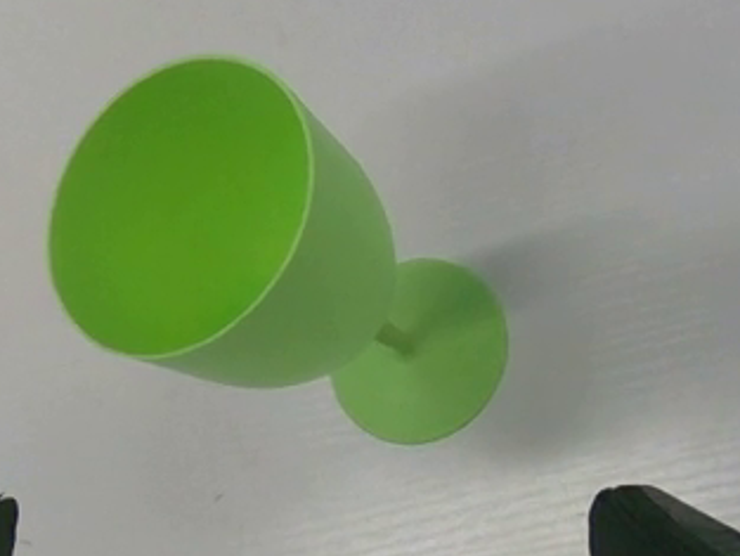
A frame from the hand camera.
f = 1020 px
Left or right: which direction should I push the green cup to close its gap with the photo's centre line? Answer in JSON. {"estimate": "right"}
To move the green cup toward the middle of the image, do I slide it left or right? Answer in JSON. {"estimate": "right"}
